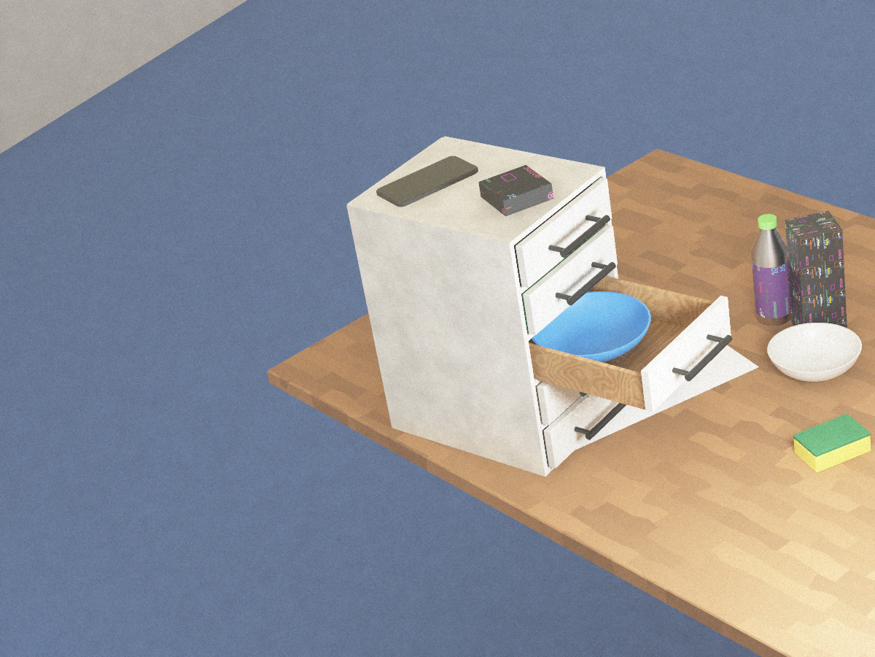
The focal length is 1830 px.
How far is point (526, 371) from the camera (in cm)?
271.7
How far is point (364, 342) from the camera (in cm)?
323.9
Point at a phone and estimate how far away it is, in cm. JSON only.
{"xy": [426, 181], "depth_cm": 279.2}
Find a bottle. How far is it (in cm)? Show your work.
Location: (771, 274)
Edges: (752, 271), (788, 268)
Size in the image = √((788 − 752)² + (271 − 268)²) = 36 px
Physical size ≈ 5.8 cm
Distance from the camera = focal length × physical size / size in the image = 1830 × 5.8 / 36 = 294.8 cm
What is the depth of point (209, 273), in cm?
537.4
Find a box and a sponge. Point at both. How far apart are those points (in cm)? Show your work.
Box: at (515, 190), depth ≈ 268.1 cm
Sponge: at (832, 442), depth ≈ 271.5 cm
Difference in the image plane ≈ 59.9 cm
Depth difference = 271.5 − 268.1 = 3.4 cm
Distance = √(difference in the image plane² + depth difference²) = √(59.9² + 3.4²) = 60.0 cm
